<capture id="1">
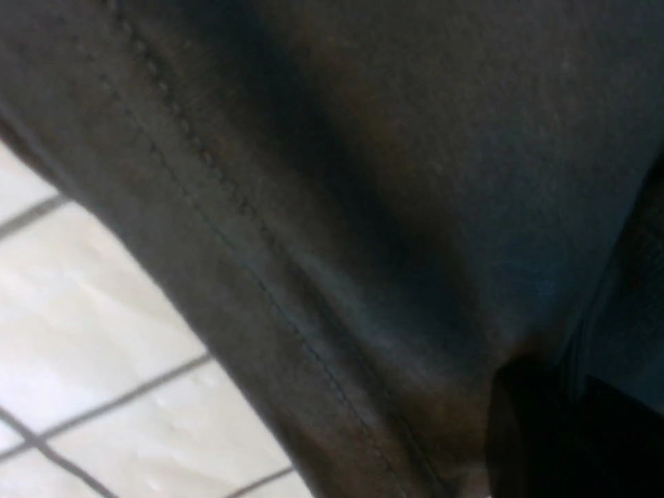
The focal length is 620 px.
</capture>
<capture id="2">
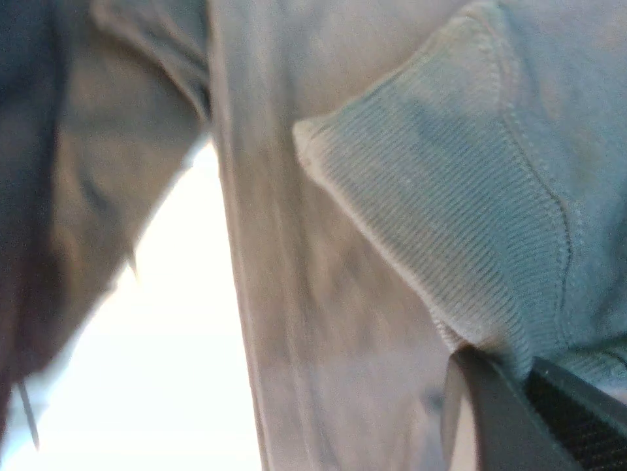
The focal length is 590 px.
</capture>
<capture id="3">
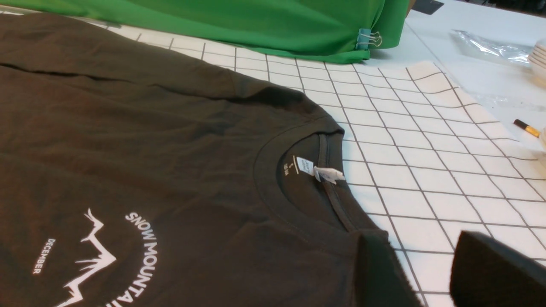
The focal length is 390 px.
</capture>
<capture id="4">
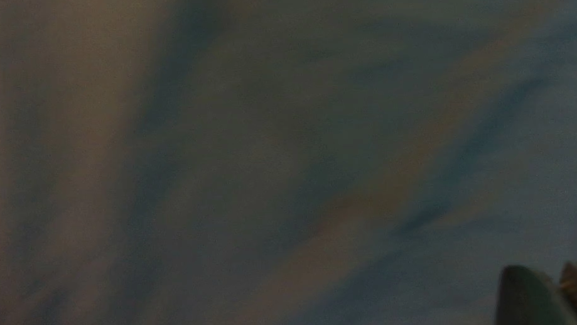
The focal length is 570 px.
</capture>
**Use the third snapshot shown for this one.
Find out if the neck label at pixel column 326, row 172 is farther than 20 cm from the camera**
Yes

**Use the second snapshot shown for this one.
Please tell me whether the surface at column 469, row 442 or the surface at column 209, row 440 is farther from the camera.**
The surface at column 209, row 440, by depth.

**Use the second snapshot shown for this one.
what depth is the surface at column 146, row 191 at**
The surface at column 146, row 191 sits about 18.9 cm away.

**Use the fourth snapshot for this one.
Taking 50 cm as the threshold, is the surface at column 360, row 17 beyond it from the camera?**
No

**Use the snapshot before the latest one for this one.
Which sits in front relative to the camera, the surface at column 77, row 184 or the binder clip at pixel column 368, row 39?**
Closer: the surface at column 77, row 184

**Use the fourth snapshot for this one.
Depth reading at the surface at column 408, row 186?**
About 28.2 cm from the camera.

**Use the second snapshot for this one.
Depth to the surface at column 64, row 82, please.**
Depth: 17.6 cm.

